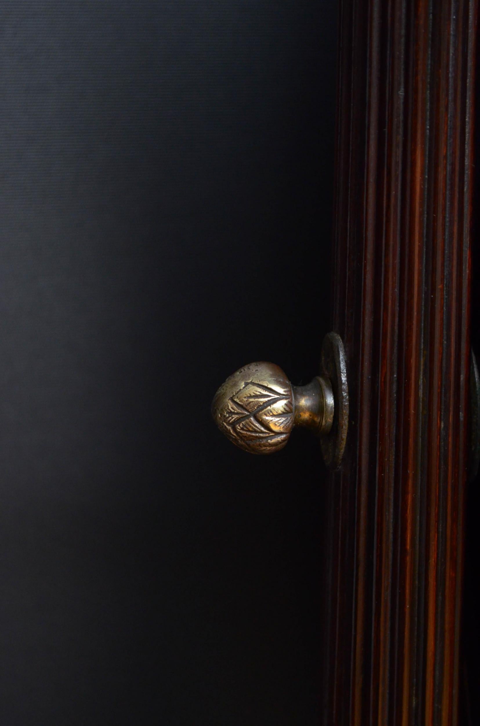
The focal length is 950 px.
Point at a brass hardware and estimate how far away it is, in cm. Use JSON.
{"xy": [286, 405], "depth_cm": 34.6}
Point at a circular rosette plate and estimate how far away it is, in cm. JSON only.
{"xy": [339, 396], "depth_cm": 34.5}
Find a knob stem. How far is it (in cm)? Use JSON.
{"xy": [314, 406], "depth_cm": 35.2}
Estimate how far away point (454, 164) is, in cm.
31.8
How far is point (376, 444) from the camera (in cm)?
33.0
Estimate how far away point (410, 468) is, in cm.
32.3
